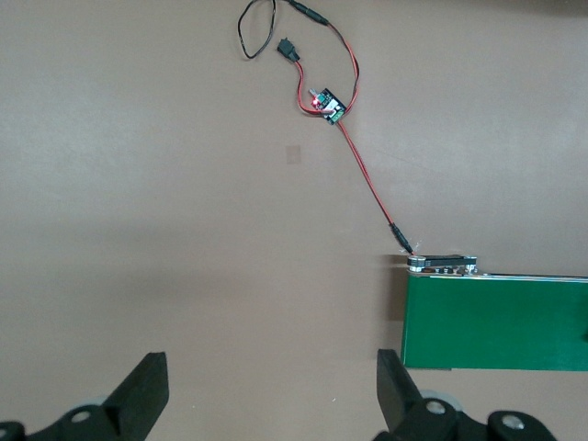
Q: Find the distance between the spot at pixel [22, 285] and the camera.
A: Looks like 592 mm.
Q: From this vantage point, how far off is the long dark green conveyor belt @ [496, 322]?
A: I'd estimate 556 mm.
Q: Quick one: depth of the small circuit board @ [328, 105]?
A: 567 mm, roughly.
